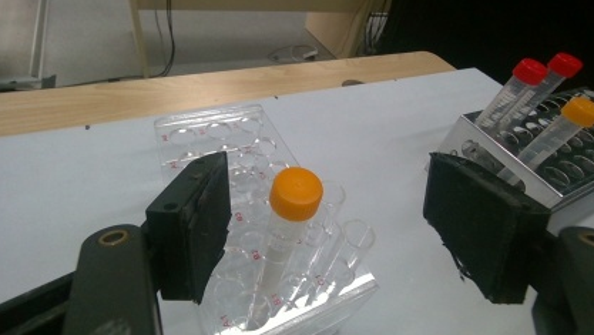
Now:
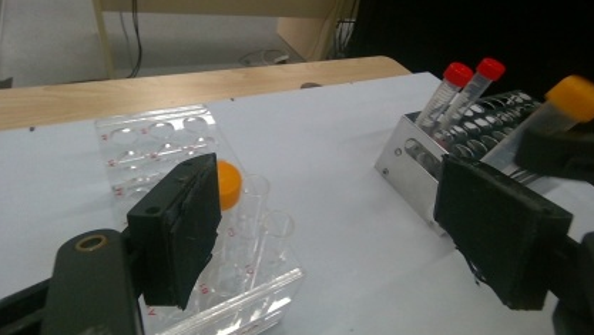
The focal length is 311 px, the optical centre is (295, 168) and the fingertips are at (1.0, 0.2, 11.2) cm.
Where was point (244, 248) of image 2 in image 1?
[313, 257]
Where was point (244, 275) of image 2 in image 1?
[315, 286]
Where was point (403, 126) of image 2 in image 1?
[462, 126]
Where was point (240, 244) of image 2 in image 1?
[308, 253]
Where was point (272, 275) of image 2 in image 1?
[345, 287]
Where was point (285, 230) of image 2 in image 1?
[362, 241]
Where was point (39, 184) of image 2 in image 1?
[96, 182]
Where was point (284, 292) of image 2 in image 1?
[356, 305]
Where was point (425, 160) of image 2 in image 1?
[484, 162]
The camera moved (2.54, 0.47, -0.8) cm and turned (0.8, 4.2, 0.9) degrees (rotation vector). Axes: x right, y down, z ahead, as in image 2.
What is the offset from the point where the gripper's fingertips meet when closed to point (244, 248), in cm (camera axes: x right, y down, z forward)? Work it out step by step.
Same point in image 1: (313, 257)
Lens distortion: small
Corrected for the turn = (313, 257) rotated by (-0.8, -4.2, -0.9) degrees = (292, 261)
Shift in x = 292 - 244 = 48 px
Pixels from centre = 292 - 295 = -3 px
Depth = (focal length * move right - pixels from centre * move ahead) / shift = (311 * 2.54 - (-3) * (-0.8)) / 48 = (789.94 - 2.4) / 48 = 787.54 / 48 = 16.4 cm
Right of the camera = (x - centre x) * depth / focal length = (244 - 295) * 16.4 / 311 = -2.7 cm
Down from the camera = (y - centre y) * depth / focal length = (248 - 168) * 16.4 / 311 = 4.2 cm
From the fingertips = (right, down, depth) - fingertips = (-2.7, 4.2, 16.4) - (1.0, 0.2, 11.2) = (-3.7, 4.0, 5.2) cm
Between the fingers? no
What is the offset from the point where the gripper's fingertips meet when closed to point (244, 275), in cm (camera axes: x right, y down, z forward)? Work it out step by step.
Same point in image 1: (315, 286)
Lens distortion: small
Corrected for the turn = (315, 286) rotated by (-0.8, -4.2, -0.9) degrees = (294, 291)
Shift in x = 294 - 244 = 50 px
Pixels from centre = 294 - 295 = -1 px
Depth = (focal length * move right - pixels from centre * move ahead) / shift = (311 * 2.54 - (-1) * (-0.8)) / 50 = (789.94 - 0.8) / 50 = 789.14 / 50 = 15.8 cm
Right of the camera = (x - centre x) * depth / focal length = (244 - 295) * 15.8 / 311 = -2.6 cm
Down from the camera = (y - centre y) * depth / focal length = (275 - 168) * 15.8 / 311 = 5.4 cm
From the fingertips = (right, down, depth) - fingertips = (-2.6, 5.4, 15.8) - (1.0, 0.2, 11.2) = (-3.6, 5.2, 4.6) cm
Between the fingers? no
